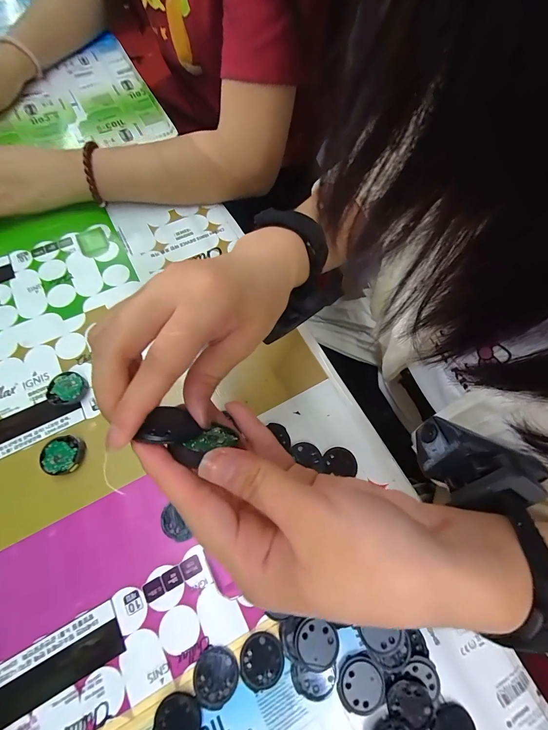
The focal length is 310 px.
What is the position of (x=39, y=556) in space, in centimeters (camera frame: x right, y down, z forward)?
(-17.6, 14.4, 23.3)

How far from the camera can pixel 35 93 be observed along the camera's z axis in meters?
0.441

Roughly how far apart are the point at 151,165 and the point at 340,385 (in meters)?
0.309

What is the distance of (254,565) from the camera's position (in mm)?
115

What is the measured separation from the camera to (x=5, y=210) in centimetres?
33.9

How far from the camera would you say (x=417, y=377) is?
0.280 meters

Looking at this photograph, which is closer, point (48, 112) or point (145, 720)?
point (145, 720)

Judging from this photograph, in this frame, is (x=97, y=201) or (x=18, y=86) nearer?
(x=97, y=201)

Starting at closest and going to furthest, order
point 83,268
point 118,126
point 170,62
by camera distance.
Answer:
point 83,268
point 118,126
point 170,62

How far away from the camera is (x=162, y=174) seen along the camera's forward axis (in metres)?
0.342

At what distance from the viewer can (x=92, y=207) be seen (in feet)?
1.170

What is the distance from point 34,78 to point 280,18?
0.406 m

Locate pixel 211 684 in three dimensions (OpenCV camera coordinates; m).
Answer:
(-0.042, 0.212, 0.207)

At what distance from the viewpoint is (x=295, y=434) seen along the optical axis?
27.1cm

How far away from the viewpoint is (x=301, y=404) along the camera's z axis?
11.08 inches

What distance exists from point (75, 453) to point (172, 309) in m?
0.194

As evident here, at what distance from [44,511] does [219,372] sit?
0.207 metres

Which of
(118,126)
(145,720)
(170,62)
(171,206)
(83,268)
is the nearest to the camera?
(145,720)

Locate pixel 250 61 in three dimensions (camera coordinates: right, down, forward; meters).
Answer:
(-0.022, -0.286, 0.293)

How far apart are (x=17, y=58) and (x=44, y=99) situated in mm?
51

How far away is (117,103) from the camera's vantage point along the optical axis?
17.39 inches

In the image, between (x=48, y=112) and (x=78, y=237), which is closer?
(x=78, y=237)

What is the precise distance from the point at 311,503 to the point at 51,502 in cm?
23.4
